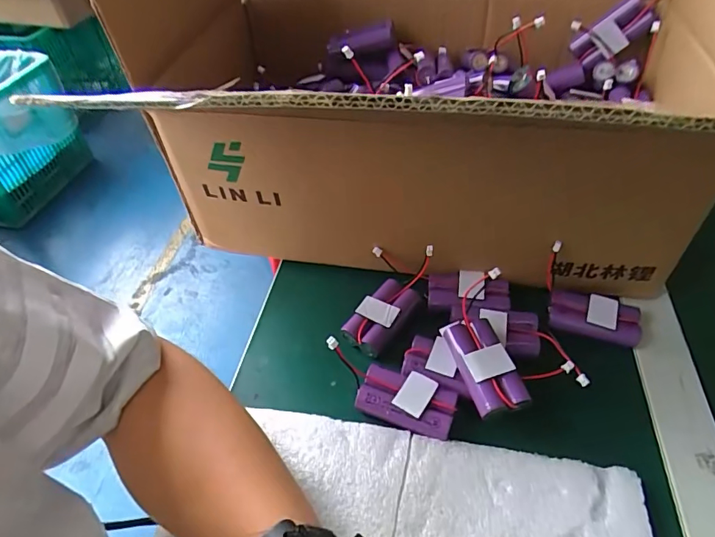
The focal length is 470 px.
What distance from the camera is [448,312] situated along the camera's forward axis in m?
0.371

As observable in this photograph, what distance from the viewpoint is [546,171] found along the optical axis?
1.028 feet

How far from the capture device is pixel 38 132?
1539mm

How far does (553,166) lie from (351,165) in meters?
0.136

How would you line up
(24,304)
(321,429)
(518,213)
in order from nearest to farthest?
(24,304)
(321,429)
(518,213)

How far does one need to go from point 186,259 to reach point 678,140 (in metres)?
1.361

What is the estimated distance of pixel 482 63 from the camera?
0.419 metres

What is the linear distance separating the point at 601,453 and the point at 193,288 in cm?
128.4

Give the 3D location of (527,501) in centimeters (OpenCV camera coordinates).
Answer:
(10.2, 14.0, 28.0)

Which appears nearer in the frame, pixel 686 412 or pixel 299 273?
pixel 686 412

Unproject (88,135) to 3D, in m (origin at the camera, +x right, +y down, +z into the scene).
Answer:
(-0.975, -0.481, 1.686)

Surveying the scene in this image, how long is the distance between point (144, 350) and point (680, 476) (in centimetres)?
33.5

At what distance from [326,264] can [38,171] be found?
1.661m

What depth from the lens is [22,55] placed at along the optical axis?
1.521 metres

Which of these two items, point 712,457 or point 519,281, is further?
point 519,281

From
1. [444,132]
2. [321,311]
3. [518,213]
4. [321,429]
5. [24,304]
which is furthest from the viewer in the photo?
[321,311]

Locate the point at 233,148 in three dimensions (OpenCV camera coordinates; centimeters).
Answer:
(-9.1, -8.8, 34.2)

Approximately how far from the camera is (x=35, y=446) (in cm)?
23.4

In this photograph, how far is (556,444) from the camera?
301mm

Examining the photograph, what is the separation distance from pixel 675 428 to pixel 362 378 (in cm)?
21.2

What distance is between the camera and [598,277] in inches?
14.87

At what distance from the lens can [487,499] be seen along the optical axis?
0.921 feet

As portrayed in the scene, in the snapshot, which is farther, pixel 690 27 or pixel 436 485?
pixel 690 27
